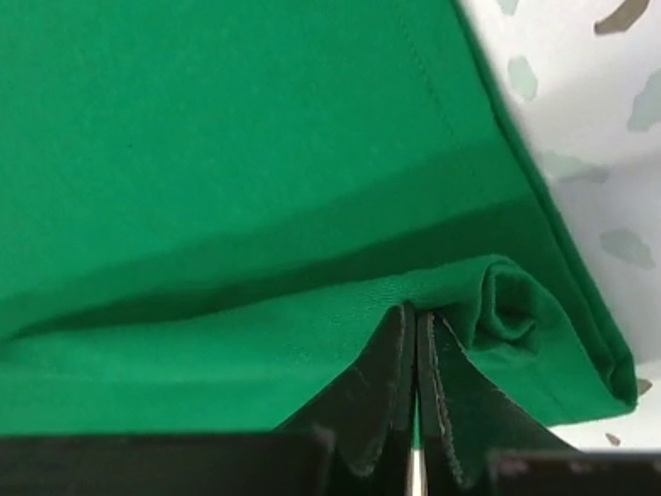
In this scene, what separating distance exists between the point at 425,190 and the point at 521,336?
4.9 centimetres

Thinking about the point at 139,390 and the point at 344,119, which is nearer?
the point at 344,119

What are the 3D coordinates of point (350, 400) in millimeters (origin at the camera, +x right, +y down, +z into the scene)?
(3, 21, 91)

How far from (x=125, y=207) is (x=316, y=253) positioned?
0.08 meters

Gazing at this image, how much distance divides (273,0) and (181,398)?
0.508 ft

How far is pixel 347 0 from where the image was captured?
0.584 ft

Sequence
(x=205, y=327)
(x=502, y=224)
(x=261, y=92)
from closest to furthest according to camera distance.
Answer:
(x=502, y=224)
(x=261, y=92)
(x=205, y=327)

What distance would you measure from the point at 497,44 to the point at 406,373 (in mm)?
98

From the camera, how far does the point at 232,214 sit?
0.755 feet

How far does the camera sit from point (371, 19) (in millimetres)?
177

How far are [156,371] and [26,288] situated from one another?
0.09m

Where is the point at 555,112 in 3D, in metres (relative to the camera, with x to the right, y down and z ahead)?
(0.057, -0.035, 0.163)

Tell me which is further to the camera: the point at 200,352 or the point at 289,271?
the point at 200,352

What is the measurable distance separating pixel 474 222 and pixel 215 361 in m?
0.11

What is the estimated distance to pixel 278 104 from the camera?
0.666ft

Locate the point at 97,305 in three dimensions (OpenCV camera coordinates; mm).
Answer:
(-94, 23, 286)

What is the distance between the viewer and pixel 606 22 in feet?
0.49

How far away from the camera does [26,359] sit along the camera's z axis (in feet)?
0.96

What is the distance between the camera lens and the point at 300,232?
0.22 metres

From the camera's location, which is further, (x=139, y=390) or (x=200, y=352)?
(x=139, y=390)

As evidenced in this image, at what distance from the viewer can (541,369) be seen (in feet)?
0.60

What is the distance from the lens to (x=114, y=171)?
0.821 ft

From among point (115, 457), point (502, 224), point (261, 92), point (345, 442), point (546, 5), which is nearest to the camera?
point (115, 457)
